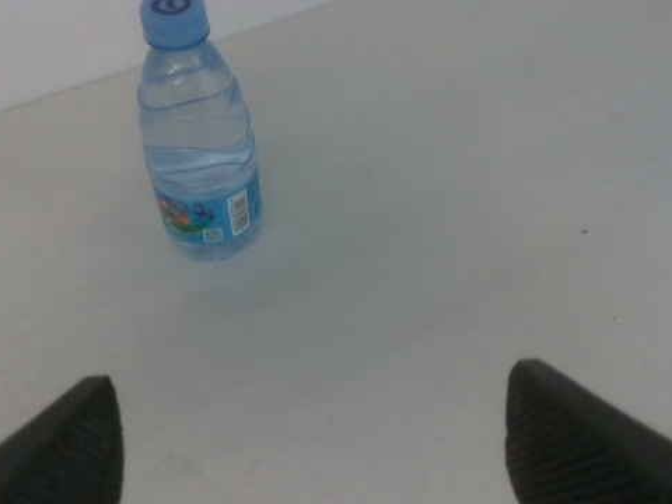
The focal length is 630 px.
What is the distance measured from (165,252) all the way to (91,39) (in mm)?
222

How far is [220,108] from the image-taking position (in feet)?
1.084

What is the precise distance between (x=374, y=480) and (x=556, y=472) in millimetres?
234

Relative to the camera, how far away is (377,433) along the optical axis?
0.339m

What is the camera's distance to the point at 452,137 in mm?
512

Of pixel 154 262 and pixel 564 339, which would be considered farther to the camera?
pixel 154 262

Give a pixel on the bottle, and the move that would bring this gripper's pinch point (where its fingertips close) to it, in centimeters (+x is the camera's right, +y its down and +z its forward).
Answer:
(203, 140), offset (-6.7, -9.0, 21.3)

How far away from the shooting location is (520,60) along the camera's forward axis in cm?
58.6

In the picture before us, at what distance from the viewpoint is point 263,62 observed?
0.595 m

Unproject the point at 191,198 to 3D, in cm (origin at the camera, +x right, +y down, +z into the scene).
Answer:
(-8.2, -3.0, 35.4)

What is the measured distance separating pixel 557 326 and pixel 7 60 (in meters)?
0.458

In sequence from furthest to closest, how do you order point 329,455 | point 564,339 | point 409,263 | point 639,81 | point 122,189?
point 639,81 > point 122,189 > point 409,263 > point 564,339 > point 329,455

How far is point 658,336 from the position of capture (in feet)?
1.236

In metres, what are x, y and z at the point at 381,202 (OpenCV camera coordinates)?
(0.033, -0.036, 0.462)

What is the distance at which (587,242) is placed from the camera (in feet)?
1.408

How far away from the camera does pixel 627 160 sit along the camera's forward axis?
1.592 ft

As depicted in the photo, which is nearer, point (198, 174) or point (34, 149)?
point (198, 174)
